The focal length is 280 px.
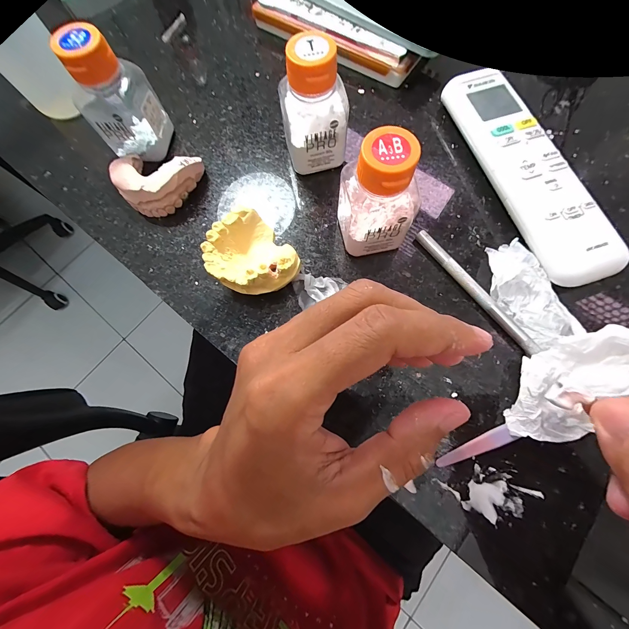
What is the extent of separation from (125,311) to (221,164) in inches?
41.21

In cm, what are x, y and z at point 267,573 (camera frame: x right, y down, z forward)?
(-4.9, 26.7, 28.4)

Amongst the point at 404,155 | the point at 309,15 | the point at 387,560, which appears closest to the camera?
the point at 404,155

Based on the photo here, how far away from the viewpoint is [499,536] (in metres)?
0.151

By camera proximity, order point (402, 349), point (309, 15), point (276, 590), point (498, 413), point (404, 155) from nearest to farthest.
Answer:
point (402, 349) < point (404, 155) < point (498, 413) < point (309, 15) < point (276, 590)

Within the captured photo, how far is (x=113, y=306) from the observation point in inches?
41.19

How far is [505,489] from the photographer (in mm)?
157

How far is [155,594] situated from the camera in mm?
198

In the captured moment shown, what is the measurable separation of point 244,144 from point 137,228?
0.361 ft

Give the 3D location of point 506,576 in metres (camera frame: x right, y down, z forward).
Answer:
(0.101, 0.139, 0.146)

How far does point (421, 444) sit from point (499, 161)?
0.673 ft

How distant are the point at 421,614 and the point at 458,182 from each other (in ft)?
3.516

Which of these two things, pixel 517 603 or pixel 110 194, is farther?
pixel 110 194

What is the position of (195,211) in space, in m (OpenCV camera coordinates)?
(-0.091, -0.079, 0.212)

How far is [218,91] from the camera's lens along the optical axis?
246 mm

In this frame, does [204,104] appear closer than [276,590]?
Yes

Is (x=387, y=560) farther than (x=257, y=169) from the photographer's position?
Yes

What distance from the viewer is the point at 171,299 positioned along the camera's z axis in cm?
19.5

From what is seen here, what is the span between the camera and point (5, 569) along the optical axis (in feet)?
0.558

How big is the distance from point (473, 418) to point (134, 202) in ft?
0.888

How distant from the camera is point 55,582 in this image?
0.181 meters

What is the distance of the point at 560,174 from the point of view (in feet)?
0.610

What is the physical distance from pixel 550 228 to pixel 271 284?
0.183 meters
